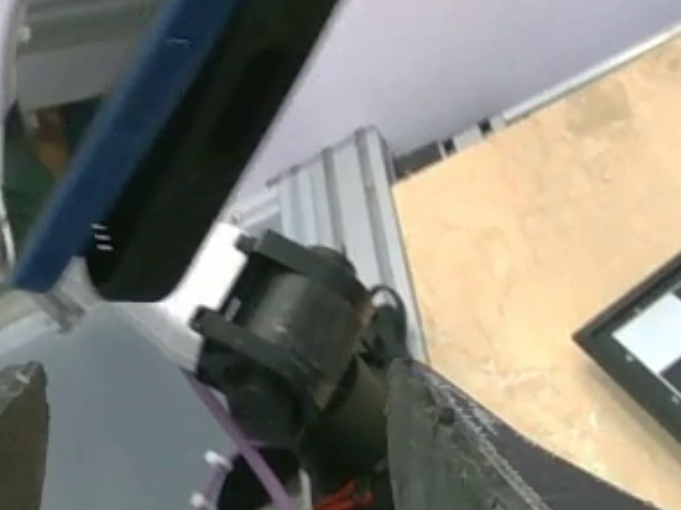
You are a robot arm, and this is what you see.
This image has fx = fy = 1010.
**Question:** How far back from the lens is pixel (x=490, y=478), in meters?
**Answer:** 0.099

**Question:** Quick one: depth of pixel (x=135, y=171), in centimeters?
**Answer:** 13.3

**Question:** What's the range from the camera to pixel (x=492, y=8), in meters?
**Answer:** 0.736

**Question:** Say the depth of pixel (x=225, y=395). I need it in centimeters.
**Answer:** 49.3

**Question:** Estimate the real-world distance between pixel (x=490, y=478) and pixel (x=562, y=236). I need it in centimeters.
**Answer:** 53.5

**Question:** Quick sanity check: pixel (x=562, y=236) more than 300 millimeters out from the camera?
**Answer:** Yes

